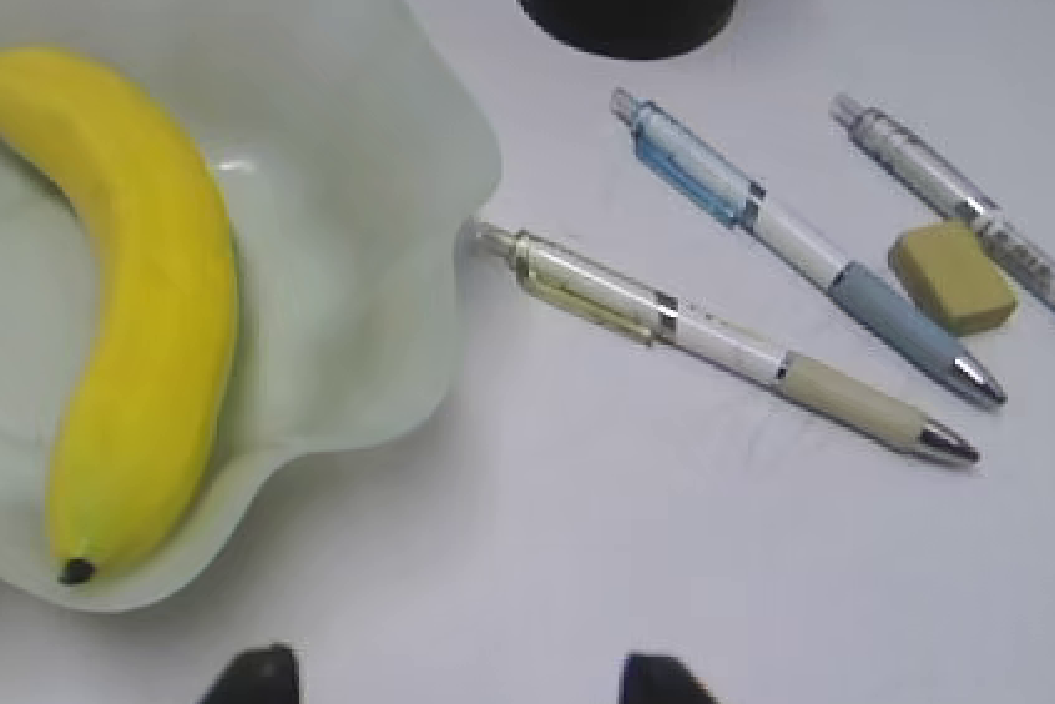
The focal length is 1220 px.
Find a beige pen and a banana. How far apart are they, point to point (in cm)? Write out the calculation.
Beige pen: at (559, 275), depth ≈ 34.3 cm
Banana: at (138, 425), depth ≈ 26.1 cm
Difference across the image ≈ 10.7 cm
Depth difference = 34.3 − 26.1 = 8.2 cm
Total distance = √(difference across the image² + depth difference²) = √(10.7² + 8.2²) = 13.5 cm
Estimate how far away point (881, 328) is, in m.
0.342
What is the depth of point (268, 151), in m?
0.362
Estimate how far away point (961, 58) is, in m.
0.411
